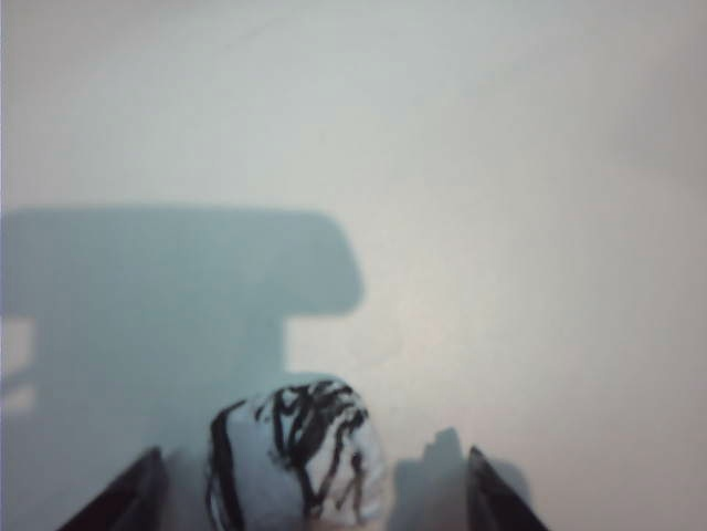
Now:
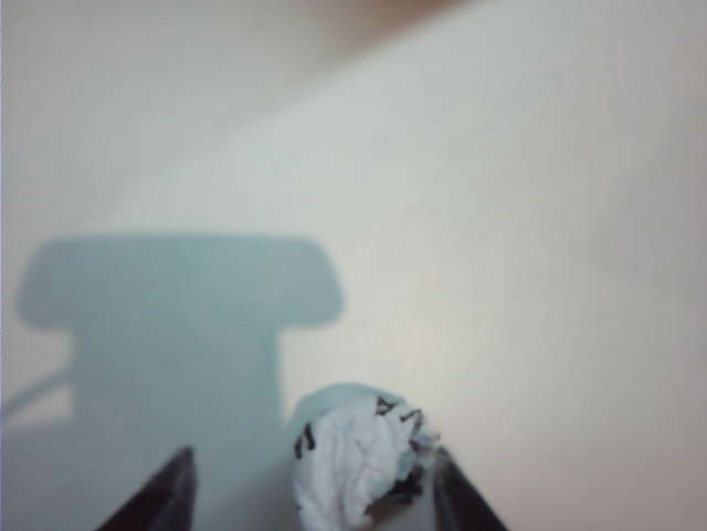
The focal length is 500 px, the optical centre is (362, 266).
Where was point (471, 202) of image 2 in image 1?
[458, 94]
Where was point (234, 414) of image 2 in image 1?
[173, 344]
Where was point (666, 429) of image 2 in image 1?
[685, 361]
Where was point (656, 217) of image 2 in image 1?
[677, 114]
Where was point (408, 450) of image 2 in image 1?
moved
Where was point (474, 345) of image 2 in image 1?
[461, 264]
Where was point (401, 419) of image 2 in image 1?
moved
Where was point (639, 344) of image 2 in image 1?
[655, 263]
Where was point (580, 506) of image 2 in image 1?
[584, 449]
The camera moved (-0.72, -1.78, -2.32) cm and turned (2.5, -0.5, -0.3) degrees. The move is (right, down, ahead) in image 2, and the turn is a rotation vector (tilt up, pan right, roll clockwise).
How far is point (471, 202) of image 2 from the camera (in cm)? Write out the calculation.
In image 1: (458, 94)
Lens distortion: small
Corrected for the turn = (458, 94) rotated by (-2.5, 0.5, 0.3) degrees = (462, 118)
Parallax in y = 118 - 202 = -84 px
Pixels from centre = 118 - 266 = -148 px
Depth = (focal length * move down - pixels from centre * move ahead) / parallax = (500 * (-1.78) - (-148) * (-2.32)) / (-84) = (-890 - 343.36) / (-84) = -1233.36 / (-84) = 14.7 cm
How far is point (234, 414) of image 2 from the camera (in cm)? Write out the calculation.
In image 1: (173, 344)
Lens distortion: small
Corrected for the turn = (173, 344) rotated by (-2.5, 0.5, 0.3) degrees = (176, 365)
Parallax in x = 176 - 234 = -58 px
Pixels from centre = 176 - 362 = -186 px
Depth = (focal length * move right - pixels from centre * move ahead) / parallax = (500 * (-0.72) - (-186) * (-2.32)) / (-58) = (-360 - 431.52) / (-58) = -791.52 / (-58) = 13.6 cm
